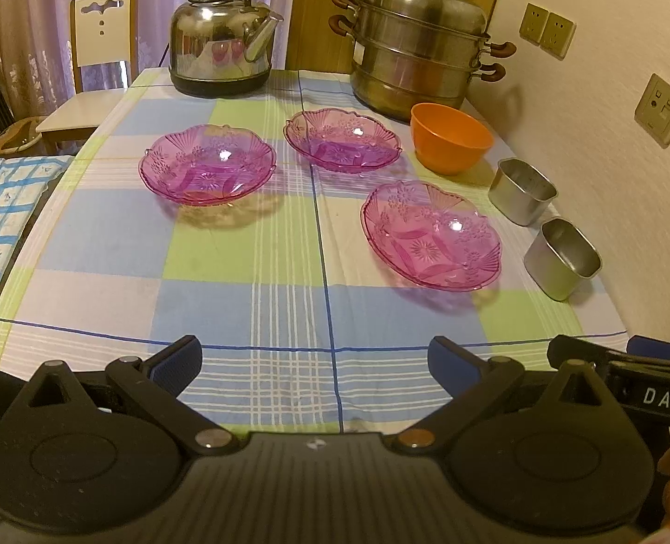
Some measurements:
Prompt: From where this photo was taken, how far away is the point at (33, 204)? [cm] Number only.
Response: 67.7

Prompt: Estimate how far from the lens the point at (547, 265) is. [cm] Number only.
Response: 39.9

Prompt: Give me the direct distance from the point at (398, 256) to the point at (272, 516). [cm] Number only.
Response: 38.4

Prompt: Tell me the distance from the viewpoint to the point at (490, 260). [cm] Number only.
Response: 39.2

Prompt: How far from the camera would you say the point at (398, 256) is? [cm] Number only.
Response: 41.3

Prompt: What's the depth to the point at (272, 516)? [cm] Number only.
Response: 4.3

